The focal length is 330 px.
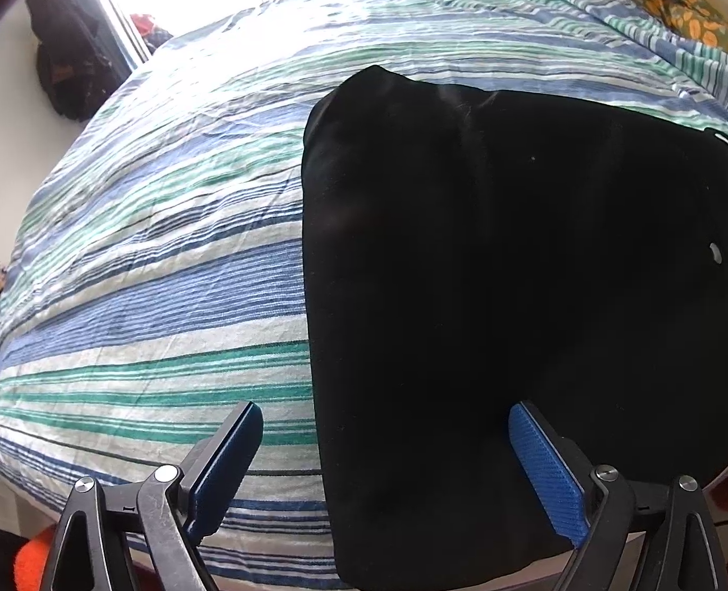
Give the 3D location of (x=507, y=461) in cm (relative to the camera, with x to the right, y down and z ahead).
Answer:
(5.0, 5.8, 9.5)

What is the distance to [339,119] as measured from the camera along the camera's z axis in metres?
0.136

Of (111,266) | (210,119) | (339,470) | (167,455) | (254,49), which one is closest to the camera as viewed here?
(339,470)

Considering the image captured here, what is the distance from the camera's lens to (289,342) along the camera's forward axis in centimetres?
15.0

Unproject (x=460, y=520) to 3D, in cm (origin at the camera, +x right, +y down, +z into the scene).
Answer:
(3.2, 7.6, 8.8)

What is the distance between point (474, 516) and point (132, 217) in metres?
0.350

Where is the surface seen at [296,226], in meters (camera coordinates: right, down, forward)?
(-0.041, -0.042, 0.191)

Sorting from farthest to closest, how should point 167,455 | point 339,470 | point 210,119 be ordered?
1. point 210,119
2. point 167,455
3. point 339,470

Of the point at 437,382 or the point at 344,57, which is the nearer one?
the point at 437,382

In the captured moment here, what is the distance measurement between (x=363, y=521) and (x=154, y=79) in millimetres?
1025

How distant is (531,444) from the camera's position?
8.0 centimetres

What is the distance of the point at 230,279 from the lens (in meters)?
0.181

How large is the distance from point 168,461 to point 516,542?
16.1 centimetres

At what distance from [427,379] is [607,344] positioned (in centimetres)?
7.6

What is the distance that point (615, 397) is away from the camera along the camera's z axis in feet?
0.309

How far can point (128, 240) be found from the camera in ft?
0.779

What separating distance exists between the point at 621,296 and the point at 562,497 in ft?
0.308

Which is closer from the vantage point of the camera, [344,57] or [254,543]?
[254,543]

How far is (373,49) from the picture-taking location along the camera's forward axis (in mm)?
335

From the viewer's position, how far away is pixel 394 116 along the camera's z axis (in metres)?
0.133

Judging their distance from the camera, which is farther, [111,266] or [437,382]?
[111,266]

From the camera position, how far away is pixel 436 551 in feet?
0.273

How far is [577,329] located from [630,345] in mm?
29
